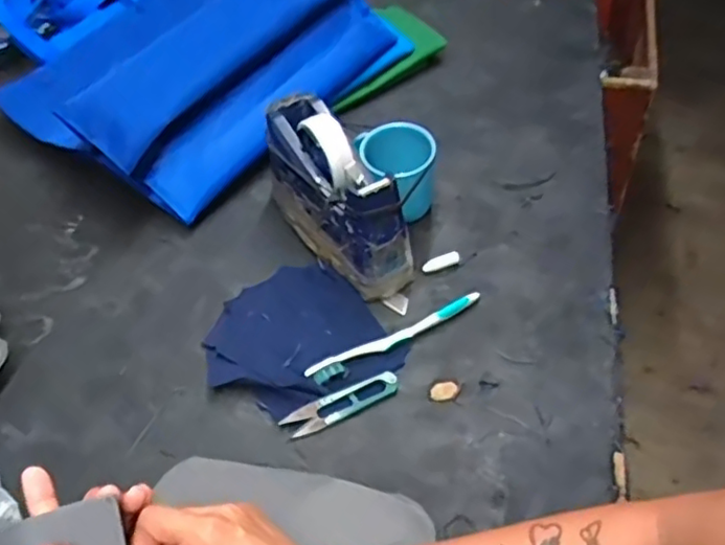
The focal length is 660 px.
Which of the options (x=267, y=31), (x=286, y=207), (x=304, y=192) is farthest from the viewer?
(x=267, y=31)

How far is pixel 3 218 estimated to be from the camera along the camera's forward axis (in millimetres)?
736

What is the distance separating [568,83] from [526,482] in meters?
0.543

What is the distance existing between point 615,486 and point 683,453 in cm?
105.3

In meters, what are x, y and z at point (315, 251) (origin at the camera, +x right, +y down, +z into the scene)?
(-0.048, -0.021, 0.668)

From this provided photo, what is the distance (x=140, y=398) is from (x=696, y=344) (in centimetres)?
135.1

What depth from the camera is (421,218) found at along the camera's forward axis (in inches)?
28.21

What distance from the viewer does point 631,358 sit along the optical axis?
152.1 cm

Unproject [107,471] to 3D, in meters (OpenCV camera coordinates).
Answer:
(-0.209, 0.163, 0.527)

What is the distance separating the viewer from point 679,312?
1.573m

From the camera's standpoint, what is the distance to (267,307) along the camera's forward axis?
623mm

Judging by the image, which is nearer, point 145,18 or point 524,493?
point 524,493

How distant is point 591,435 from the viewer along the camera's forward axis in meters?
0.527

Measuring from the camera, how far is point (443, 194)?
0.730m

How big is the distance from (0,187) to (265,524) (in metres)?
0.585

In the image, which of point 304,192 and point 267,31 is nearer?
point 304,192

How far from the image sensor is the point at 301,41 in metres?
0.833

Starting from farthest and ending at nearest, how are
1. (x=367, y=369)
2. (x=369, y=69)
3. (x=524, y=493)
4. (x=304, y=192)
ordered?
(x=369, y=69) > (x=304, y=192) > (x=367, y=369) > (x=524, y=493)

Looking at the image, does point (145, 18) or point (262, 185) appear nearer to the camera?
point (262, 185)

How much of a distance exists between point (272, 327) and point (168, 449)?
14.0 cm

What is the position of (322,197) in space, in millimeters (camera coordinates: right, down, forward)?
(-38, -71, 619)

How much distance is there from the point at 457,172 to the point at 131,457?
45.6 centimetres

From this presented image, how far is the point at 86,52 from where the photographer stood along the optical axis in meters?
0.887
